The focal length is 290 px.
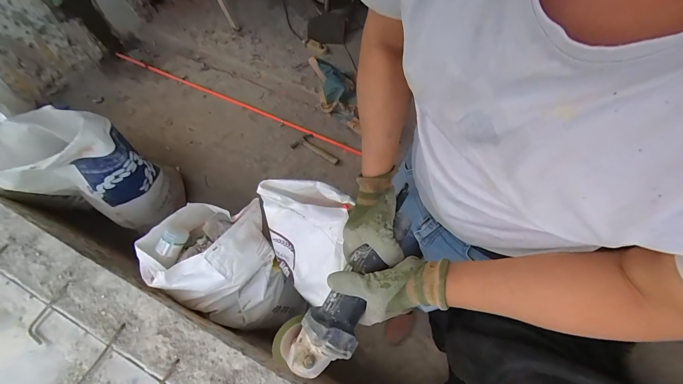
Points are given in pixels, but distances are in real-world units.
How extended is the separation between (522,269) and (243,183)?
4.418ft

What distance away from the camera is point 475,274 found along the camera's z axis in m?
0.346

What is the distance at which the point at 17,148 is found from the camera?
35.06 inches

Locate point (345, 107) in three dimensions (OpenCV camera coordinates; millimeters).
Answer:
(19, -440, 1505)

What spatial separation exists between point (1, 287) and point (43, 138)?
45.5cm

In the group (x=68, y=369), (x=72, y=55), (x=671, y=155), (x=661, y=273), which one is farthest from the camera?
(x=72, y=55)

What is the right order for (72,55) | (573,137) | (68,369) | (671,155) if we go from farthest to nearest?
(72,55)
(68,369)
(573,137)
(671,155)

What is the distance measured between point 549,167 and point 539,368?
0.733m

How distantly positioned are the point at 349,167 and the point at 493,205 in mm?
1261

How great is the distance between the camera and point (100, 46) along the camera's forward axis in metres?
1.678

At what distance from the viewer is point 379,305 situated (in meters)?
0.381

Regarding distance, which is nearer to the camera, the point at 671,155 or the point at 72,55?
the point at 671,155

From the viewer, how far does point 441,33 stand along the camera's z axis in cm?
22.1

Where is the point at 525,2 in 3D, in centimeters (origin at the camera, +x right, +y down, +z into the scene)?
(10.6, -10.9, 16.7)

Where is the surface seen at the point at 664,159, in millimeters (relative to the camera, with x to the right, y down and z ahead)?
(169, -17, 152)

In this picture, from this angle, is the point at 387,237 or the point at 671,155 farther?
the point at 387,237

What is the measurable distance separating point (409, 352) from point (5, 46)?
2.260 m

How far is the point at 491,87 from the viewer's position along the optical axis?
0.213m

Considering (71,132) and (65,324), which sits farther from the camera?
(71,132)

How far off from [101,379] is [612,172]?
95.2cm

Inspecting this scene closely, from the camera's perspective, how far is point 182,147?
61.31 inches

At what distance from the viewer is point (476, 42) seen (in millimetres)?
204

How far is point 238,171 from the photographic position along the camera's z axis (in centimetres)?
150.2
